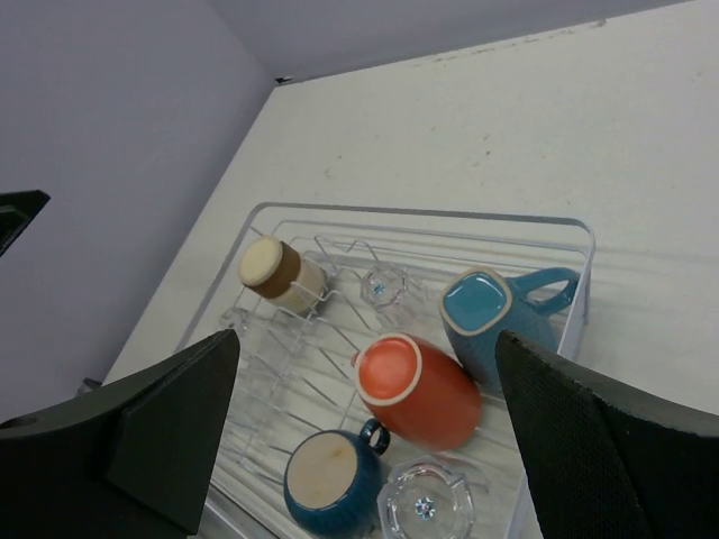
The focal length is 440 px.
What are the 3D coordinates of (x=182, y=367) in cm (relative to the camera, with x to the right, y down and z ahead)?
(-4.4, 2.2, 10.5)

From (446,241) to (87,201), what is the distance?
24.28 inches

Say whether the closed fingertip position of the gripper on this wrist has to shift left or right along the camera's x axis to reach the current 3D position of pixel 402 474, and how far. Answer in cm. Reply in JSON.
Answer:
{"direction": "right", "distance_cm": 2.5}

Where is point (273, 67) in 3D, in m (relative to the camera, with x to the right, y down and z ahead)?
(-0.208, -0.456, 0.961)

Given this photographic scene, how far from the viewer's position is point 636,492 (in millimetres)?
70

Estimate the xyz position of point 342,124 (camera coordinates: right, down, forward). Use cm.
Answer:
(-4.5, -25.7, 74.5)

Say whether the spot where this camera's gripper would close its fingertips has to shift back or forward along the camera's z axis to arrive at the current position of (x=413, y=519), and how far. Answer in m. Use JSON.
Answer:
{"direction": "forward", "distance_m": 0.131}

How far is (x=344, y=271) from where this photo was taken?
1.892 feet

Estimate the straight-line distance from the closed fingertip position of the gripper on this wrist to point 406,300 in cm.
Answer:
25.9

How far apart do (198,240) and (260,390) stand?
38.1cm

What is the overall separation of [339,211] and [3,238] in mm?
393

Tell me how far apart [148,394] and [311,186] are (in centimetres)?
64.1

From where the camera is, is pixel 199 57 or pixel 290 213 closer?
pixel 290 213

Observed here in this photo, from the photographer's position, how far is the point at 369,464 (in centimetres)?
35.1

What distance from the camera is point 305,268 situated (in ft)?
1.695

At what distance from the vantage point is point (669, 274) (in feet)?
1.214

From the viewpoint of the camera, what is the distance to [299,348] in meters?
0.553

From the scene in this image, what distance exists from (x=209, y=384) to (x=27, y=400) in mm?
809

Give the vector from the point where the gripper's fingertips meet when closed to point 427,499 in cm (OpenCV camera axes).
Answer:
(3.9, 12.5, 13.3)

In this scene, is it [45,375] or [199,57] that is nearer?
[45,375]

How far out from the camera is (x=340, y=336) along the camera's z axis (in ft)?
1.723

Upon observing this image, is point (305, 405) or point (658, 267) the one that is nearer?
point (658, 267)

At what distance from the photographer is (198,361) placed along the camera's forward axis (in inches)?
4.47

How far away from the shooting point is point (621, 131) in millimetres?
458

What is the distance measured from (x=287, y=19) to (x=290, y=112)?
0.169m

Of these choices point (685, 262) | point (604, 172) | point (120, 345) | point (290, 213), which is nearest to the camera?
point (685, 262)

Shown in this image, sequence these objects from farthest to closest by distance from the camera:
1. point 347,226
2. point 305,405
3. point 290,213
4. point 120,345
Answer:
1. point 120,345
2. point 290,213
3. point 347,226
4. point 305,405
